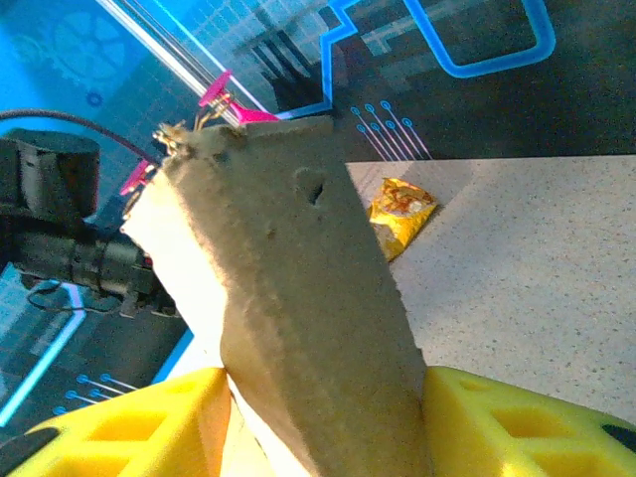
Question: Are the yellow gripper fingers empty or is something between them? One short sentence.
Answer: They aren't empty; a large brownish piece sits between them.

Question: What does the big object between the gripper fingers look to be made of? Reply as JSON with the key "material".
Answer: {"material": "cardboard"}

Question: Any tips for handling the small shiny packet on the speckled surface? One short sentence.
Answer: Pinch it gently so the thin wrapper doesn't tear or crush what's inside.

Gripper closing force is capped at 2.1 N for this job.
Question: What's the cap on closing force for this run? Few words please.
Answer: 2.1 N

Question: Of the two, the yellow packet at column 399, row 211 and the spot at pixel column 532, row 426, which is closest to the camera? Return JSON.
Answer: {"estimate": "spot at pixel column 532, row 426"}

